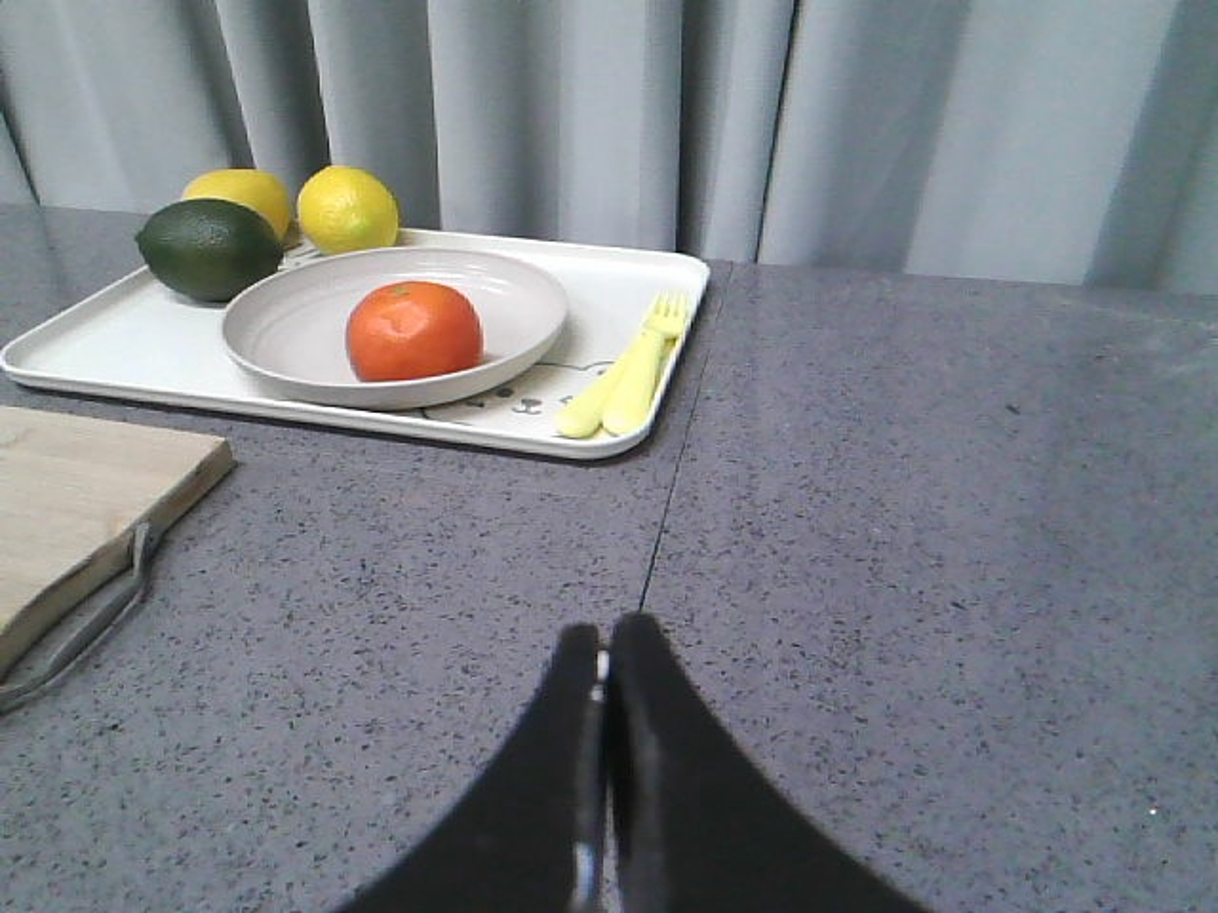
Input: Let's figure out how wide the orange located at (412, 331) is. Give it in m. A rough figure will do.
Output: 0.07 m.
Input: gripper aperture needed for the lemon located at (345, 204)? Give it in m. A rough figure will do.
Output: 0.07 m.
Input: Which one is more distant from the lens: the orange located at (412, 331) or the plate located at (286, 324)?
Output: The plate.
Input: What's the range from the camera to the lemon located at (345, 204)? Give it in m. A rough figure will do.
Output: 0.64 m.
